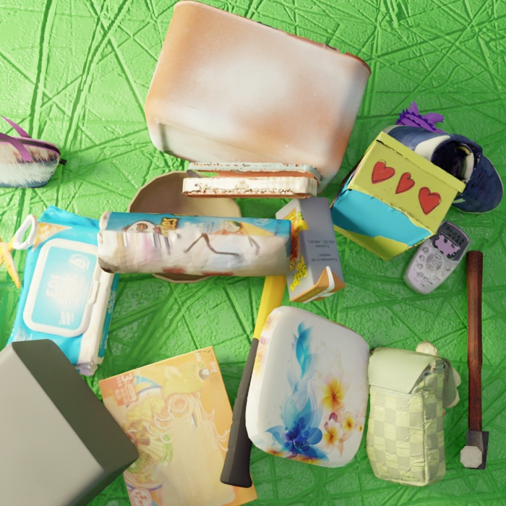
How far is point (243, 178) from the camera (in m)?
0.793
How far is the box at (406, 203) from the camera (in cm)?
85.4
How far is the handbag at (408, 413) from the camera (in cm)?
87.8
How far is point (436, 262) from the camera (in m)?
0.938
